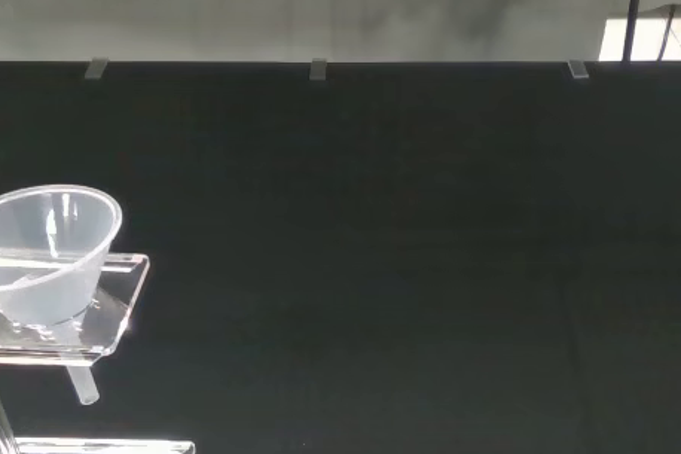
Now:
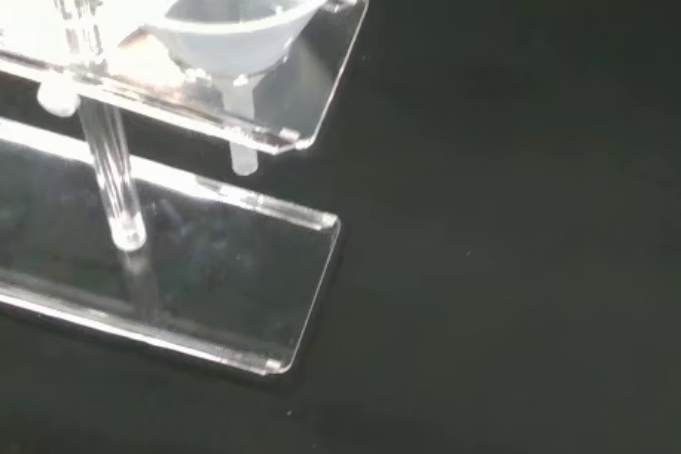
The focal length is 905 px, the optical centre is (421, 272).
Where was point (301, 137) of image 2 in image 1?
[104, 348]
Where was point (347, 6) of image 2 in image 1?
[135, 266]
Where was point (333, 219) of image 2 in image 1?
[189, 444]
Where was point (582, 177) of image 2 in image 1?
[384, 367]
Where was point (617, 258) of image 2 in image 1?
[422, 417]
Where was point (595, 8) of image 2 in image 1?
[376, 250]
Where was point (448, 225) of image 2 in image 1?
[283, 426]
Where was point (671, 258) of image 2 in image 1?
[463, 407]
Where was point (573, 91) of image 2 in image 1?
[368, 309]
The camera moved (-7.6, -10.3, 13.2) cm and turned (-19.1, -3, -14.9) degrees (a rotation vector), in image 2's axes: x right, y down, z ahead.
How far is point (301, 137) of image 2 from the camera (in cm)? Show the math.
Match in image 1: (104, 348)
Lens distortion: small
With the camera's turn undone = (104, 348) rotated by (19.1, 3, 14.9) degrees = (175, -36)
Shift in y = -36 − 137 = -173 px
Pixels from centre = -36 − 272 = -308 px
Depth = (focal length × move down − pixels from centre × move ahead) / shift = (905 × (-10.3) − (-308) × 13.2) / (-173) = (-9321.5 − (-4065.6)) / (-173) = -5255.9 / (-173) = 30.4 cm
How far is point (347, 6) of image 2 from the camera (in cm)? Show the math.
Match in image 1: (135, 266)
Lens distortion: small
With the camera's turn undone = (135, 266) rotated by (19.1, 3, 14.9) degrees = (220, -116)
Shift in x = 220 − 347 = -127 px
Pixels from centre = 220 − 421 = -201 px
Depth = (focal length × move right − pixels from centre × move ahead) / shift = (905 × (-7.6) − (-201) × 13.2) / (-127) = (-6878 − (-2653.2)) / (-127) = -4224.8 / (-127) = 33.3 cm
